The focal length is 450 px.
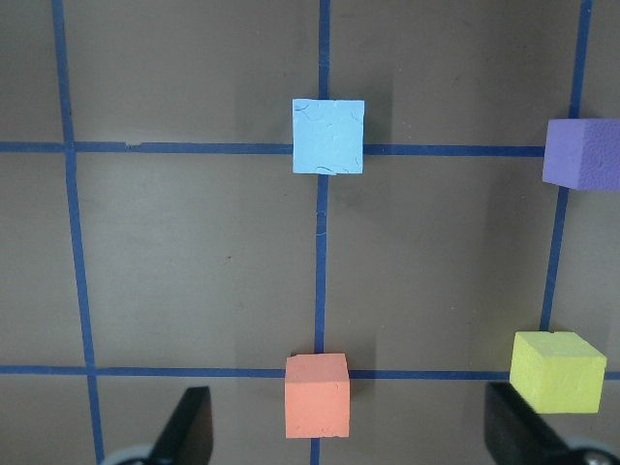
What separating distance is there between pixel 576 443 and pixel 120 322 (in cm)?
52.0

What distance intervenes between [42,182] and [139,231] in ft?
0.340

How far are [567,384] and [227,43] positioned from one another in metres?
0.448

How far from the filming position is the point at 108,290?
465 millimetres

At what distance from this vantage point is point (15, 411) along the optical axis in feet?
1.626

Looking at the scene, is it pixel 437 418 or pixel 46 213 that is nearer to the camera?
pixel 46 213

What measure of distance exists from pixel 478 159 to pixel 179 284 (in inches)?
12.69

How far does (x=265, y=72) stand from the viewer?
0.418m

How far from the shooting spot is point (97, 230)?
45.1 cm

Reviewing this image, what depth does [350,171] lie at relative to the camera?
378 millimetres

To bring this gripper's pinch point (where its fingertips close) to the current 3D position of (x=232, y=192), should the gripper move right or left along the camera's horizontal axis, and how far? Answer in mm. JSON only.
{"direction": "left", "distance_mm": 89}

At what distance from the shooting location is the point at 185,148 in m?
0.433

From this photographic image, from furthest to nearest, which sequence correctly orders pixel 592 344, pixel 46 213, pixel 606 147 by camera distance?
pixel 592 344 > pixel 46 213 > pixel 606 147

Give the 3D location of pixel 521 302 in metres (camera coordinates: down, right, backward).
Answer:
(0.073, 0.217, -0.467)

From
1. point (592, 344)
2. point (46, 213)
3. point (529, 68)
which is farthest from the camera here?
point (592, 344)

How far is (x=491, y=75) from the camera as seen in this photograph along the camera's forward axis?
418 mm

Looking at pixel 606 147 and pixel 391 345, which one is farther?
pixel 391 345

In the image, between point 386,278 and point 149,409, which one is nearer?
point 386,278

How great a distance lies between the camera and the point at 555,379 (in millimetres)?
421

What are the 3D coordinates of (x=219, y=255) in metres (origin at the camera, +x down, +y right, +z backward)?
(0.023, -0.094, -0.457)

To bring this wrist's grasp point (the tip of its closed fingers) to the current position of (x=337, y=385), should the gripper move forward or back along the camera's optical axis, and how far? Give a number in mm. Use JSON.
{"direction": "forward", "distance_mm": 261}

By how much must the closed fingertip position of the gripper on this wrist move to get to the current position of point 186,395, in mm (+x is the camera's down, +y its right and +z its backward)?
(-8, -50, 22)

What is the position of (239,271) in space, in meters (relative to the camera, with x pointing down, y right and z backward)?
(0.040, -0.074, -0.460)

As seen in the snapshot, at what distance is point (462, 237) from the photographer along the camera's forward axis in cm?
45.2

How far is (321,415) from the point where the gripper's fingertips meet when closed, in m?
0.291

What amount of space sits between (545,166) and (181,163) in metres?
0.350

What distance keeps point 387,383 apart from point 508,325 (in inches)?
5.58
